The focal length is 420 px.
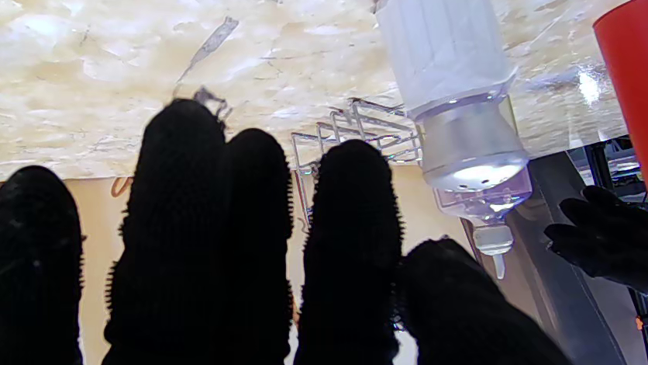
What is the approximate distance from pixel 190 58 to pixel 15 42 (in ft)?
0.266

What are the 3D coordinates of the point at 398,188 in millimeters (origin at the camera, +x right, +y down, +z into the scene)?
(111, 10, 694)

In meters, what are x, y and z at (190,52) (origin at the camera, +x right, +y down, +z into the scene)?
(-0.068, -0.066, 0.209)

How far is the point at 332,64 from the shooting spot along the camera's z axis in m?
0.268

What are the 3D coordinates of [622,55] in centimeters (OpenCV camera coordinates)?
(16.8, -7.2, 28.2)

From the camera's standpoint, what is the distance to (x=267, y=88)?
0.915 ft

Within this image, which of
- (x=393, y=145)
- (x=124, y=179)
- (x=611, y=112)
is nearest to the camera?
(x=124, y=179)

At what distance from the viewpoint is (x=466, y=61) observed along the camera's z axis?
0.176 meters

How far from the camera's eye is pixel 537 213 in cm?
96.5

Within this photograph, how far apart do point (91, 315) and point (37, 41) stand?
25.2 centimetres

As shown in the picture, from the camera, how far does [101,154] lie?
0.331 m

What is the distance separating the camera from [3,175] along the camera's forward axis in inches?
12.85

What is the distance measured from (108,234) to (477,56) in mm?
343

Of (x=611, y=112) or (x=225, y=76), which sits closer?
(x=225, y=76)

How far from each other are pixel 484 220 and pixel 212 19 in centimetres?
20.5

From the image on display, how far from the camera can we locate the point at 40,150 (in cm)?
29.2

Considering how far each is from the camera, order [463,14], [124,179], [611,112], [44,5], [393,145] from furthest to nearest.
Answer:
[611,112] > [393,145] > [124,179] > [463,14] > [44,5]

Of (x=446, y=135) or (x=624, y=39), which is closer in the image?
(x=446, y=135)

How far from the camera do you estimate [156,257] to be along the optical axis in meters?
0.073

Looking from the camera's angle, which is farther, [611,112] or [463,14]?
[611,112]

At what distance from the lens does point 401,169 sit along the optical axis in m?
0.710
